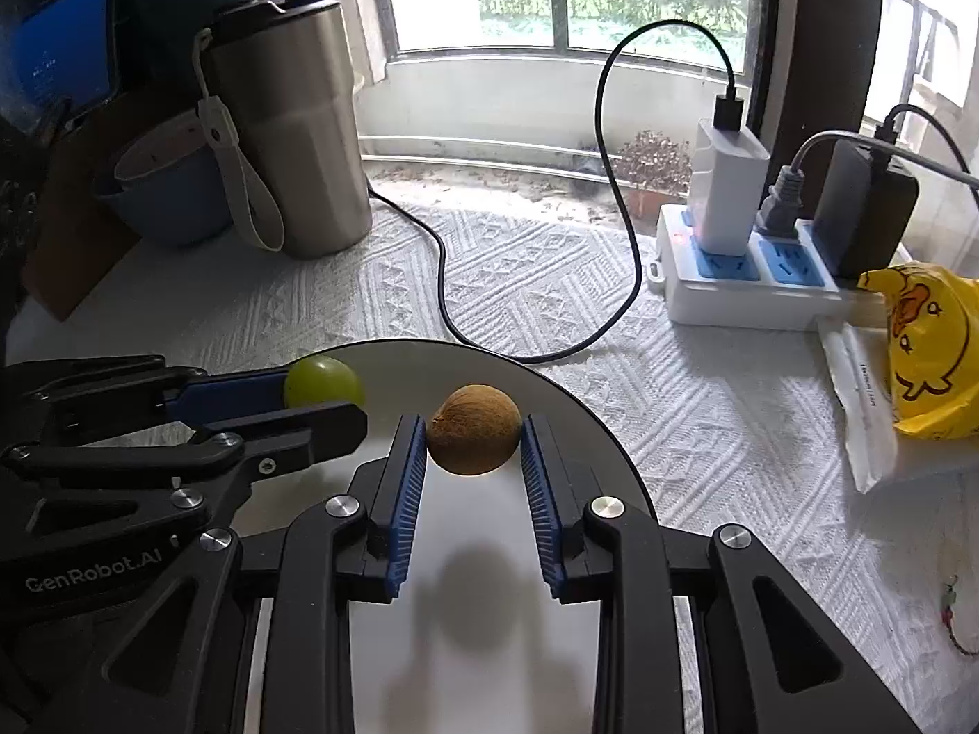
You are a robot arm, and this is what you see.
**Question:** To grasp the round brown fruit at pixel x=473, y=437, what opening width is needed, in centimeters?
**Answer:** From the image, the width of the round brown fruit at pixel x=473, y=437 is estimated at 2.4 centimeters.

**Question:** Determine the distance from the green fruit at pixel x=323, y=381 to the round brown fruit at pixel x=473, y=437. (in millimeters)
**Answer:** Straight-line distance, the green fruit at pixel x=323, y=381 to the round brown fruit at pixel x=473, y=437: 61 millimeters.

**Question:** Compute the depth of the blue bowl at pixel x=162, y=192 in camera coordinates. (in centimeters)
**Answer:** From where the picture was taken, the blue bowl at pixel x=162, y=192 is about 23.0 centimeters away.

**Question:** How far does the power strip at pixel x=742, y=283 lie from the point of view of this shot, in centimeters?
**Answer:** From the viewpoint of this photo, the power strip at pixel x=742, y=283 is 17.3 centimeters away.

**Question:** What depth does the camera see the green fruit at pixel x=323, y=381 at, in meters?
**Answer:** Relative to the camera, the green fruit at pixel x=323, y=381 sits at a depth of 0.142 meters.

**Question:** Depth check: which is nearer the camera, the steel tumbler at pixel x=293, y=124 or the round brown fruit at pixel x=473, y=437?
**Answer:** Of the steel tumbler at pixel x=293, y=124 and the round brown fruit at pixel x=473, y=437, nearest the camera position is the round brown fruit.

